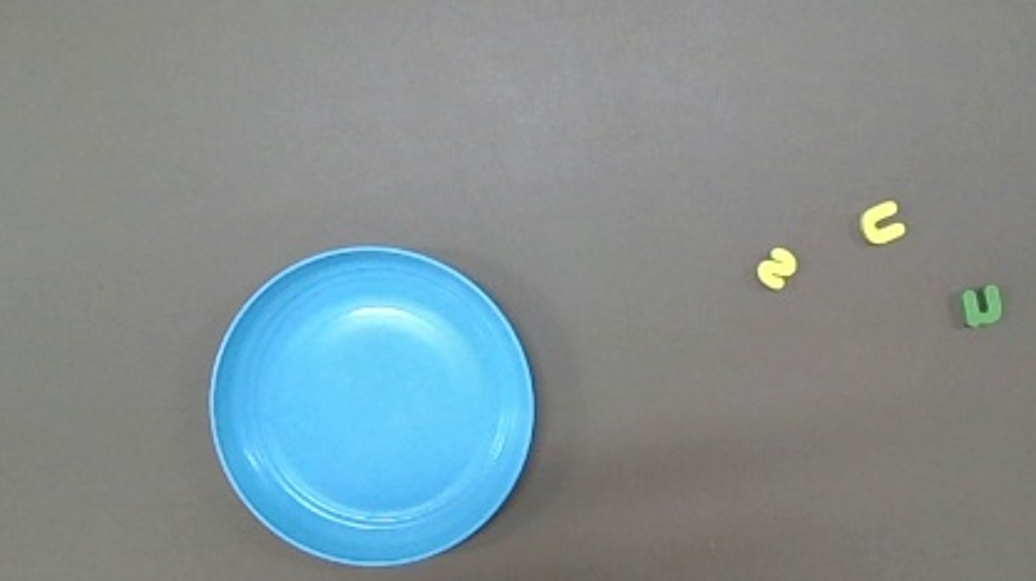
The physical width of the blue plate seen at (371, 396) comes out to 0.20 m.
